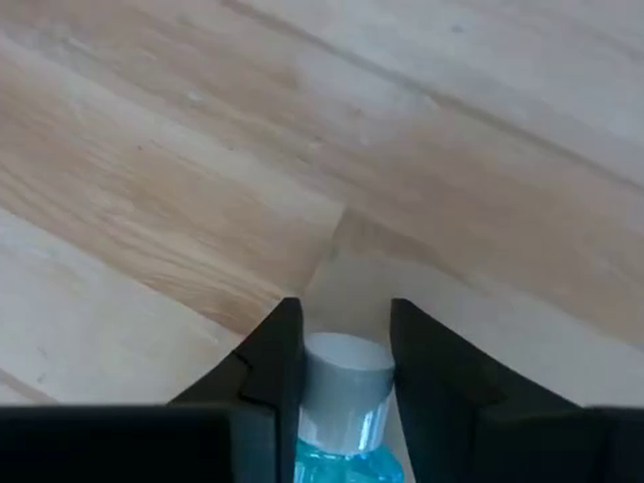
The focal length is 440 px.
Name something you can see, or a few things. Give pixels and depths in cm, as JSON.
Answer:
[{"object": "small blue bottle", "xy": [344, 430], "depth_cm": 9.0}]

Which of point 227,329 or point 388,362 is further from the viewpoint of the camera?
point 227,329

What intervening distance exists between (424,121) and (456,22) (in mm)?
25

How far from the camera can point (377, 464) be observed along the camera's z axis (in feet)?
0.320

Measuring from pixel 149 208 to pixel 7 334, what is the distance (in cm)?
5.8

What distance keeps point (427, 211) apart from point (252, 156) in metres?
0.047

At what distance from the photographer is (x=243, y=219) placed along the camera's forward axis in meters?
0.114

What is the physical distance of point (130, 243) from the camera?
117 mm

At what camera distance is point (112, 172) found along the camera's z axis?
0.116 m

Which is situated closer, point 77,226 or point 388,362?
point 388,362

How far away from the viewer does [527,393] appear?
0.205ft

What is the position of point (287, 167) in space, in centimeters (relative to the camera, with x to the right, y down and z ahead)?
(-0.9, -1.9, 11.2)

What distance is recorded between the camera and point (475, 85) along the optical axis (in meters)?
0.107

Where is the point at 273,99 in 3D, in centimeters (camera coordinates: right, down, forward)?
(-1.3, -3.6, 11.1)

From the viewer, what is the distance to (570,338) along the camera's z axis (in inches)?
4.30

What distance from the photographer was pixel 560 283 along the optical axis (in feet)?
0.357
